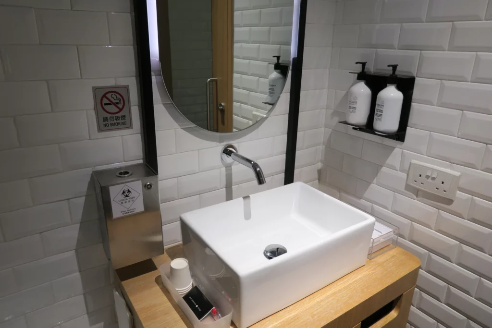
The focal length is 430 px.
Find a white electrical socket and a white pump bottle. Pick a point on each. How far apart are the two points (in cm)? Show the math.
White electrical socket: at (433, 179), depth ≈ 115.7 cm
White pump bottle: at (388, 106), depth ≈ 117.1 cm
Difference in the image plane ≈ 23.0 cm
Depth difference = 117.1 - 115.7 = 1.4 cm
Straight-line distance = sqrt(difference in the image plane^2 + depth difference^2) = sqrt(23.0^2 + 1.4^2) = 23.0 cm
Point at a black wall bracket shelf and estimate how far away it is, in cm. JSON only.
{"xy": [406, 106], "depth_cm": 118.5}
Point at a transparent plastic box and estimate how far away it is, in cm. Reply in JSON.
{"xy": [382, 238], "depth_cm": 122.5}
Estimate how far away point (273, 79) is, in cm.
129.0
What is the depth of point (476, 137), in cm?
106.5
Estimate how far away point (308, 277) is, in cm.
103.9
